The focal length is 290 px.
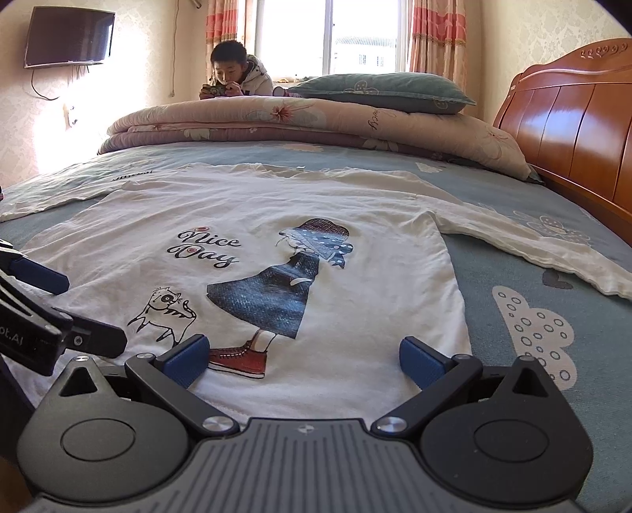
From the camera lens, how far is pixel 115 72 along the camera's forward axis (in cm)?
147.4

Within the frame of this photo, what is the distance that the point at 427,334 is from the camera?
0.16 meters

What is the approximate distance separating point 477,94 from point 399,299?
2.67m

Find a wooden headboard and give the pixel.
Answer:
(573, 130)

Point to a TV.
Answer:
[69,38]

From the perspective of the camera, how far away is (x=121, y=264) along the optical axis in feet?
0.70

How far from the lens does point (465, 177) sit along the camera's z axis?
633mm

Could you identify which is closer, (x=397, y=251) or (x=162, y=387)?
(x=162, y=387)

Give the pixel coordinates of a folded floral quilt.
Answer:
(316, 122)

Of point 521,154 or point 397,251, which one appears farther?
point 521,154

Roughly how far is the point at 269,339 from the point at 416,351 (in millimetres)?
78

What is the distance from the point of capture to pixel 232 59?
1174 millimetres

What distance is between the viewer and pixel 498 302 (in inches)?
7.51

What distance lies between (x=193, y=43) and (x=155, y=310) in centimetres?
316.8

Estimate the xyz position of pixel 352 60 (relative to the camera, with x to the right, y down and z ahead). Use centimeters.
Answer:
(42.9, -191.6, 215.2)

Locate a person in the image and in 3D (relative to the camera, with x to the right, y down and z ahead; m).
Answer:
(233, 74), at (-0.373, -1.011, 1.236)

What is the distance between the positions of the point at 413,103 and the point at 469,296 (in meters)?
0.97

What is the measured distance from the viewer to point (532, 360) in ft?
0.23

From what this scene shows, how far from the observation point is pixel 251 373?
13.7 centimetres

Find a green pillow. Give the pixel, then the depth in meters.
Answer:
(379, 90), 0.916 meters

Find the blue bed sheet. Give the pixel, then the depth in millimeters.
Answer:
(493, 256), 250 millimeters

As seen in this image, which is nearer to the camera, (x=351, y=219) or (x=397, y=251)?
(x=397, y=251)

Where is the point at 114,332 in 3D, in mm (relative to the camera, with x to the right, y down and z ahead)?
(-101, 32, 130)
